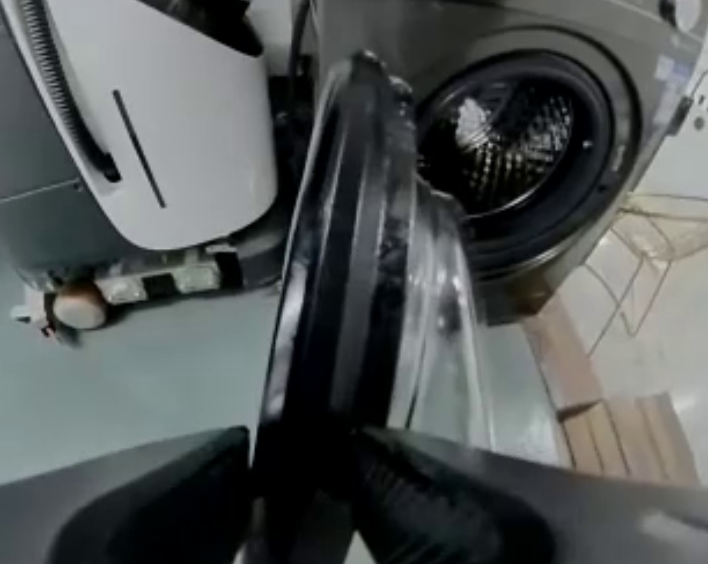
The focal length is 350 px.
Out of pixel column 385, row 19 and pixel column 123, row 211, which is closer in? pixel column 385, row 19
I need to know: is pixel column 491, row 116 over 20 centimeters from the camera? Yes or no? yes
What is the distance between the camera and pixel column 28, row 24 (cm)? approximately 27.5 centimeters
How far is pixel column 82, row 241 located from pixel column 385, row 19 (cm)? approximately 67.7 centimeters
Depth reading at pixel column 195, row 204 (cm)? approximately 61.6 centimeters
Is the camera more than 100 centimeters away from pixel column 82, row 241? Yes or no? no
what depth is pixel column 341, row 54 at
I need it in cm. approximately 36.4 centimeters
